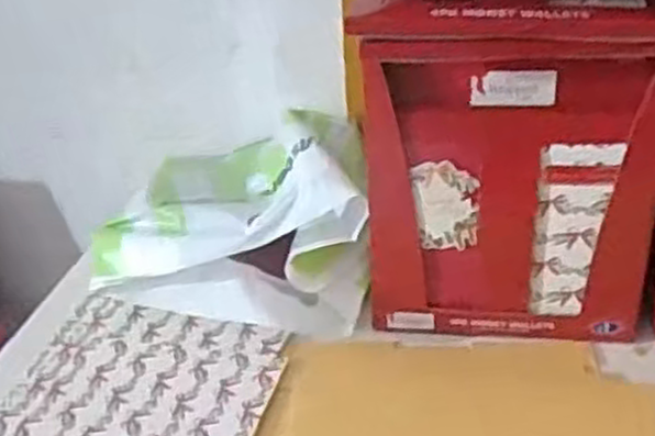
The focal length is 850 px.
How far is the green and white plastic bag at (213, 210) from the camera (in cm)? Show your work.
Edge pixels: (92, 236), (367, 236)
Real size ≈ 24.8 cm
Size in the image = 367 - 92 = 275 px
Depth = focal length × real size / size in the image = 850 × 24.8 / 275 = 76.7 cm
